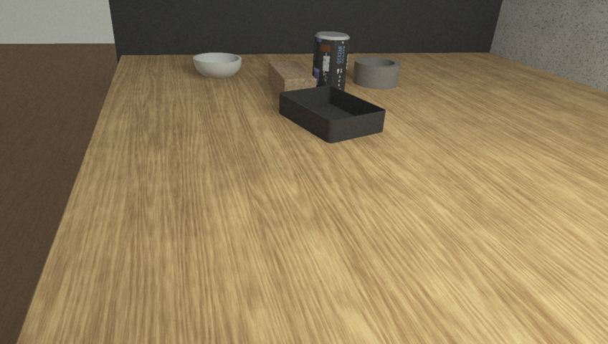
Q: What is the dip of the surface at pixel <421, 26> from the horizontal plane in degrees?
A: 90
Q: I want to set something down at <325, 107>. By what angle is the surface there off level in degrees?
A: 1
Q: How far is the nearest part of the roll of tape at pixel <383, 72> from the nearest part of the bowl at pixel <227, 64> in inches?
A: 9.8
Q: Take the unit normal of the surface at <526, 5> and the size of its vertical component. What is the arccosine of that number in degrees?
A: 90
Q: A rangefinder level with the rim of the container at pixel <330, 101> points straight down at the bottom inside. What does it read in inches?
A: 1.3
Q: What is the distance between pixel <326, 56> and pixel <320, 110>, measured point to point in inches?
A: 4.1
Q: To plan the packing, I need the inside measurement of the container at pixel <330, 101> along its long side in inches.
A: 5.9
